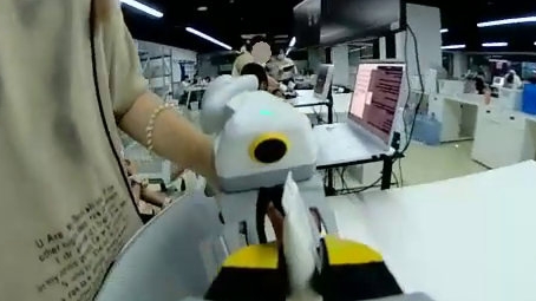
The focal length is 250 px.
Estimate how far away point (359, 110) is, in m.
0.835
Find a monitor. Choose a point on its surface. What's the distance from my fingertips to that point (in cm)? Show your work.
Where the fingertips would meet: pixel (325, 230), depth ~ 12.8 cm
Monitor: pixel (379, 84), depth ~ 70.7 cm
Ahead = object depth - fingertip depth = 70.7 - 12.8 = 57.9 cm
Right of the fingertips ~ 21.1 cm
Down from the fingertips ~ -18.9 cm
Straight-line distance = sqrt(ahead**2 + right**2 + down**2) = sqrt(57.9**2 + 21.1**2 + (-18.9)**2) = 64.5 cm
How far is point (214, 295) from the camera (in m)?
0.061
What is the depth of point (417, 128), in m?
3.468
